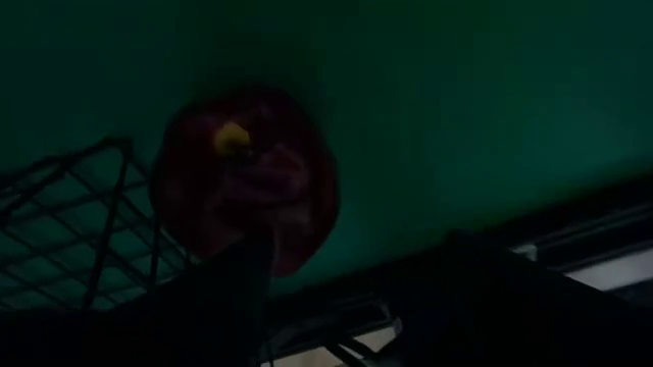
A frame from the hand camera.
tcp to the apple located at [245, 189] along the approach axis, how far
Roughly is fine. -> 1 cm.
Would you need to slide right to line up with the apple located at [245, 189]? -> No.
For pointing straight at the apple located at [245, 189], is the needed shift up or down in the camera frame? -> Up.
